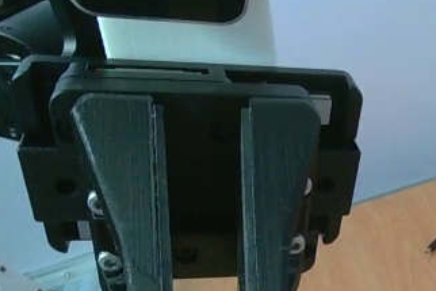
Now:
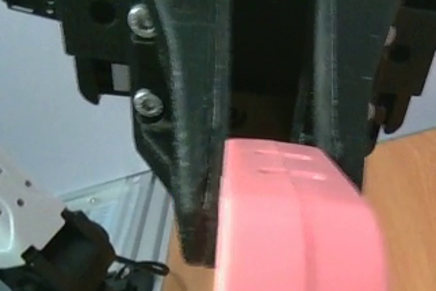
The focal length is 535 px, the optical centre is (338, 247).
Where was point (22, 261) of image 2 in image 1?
out of view
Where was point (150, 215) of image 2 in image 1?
hidden
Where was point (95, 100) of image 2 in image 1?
moved
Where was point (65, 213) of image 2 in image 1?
out of view
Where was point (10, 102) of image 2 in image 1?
out of view
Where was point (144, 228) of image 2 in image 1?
out of view
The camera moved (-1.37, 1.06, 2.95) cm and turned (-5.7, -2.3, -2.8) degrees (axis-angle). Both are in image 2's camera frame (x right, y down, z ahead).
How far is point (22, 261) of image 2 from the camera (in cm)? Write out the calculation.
Match in image 1: out of view, so can't triangulate
Depth by eye ≈ 42.1 cm
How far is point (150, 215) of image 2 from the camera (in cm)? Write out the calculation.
Match in image 1: hidden, so can't triangulate
Depth by eye ≈ 70.1 cm
